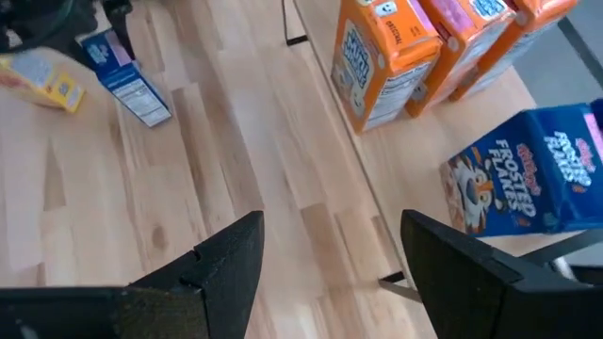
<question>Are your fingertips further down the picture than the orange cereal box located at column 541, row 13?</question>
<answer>yes</answer>
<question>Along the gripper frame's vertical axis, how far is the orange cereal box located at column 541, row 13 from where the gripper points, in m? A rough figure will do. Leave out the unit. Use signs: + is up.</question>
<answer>+0.08</answer>
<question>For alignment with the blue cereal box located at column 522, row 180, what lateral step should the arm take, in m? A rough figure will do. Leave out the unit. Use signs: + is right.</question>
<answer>+0.12</answer>
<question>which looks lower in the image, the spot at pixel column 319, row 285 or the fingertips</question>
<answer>the spot at pixel column 319, row 285</answer>
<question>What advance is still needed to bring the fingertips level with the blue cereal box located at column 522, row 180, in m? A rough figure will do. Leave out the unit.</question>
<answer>0.08</answer>
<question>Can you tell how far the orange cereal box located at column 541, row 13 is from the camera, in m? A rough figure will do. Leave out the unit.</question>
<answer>0.21</answer>
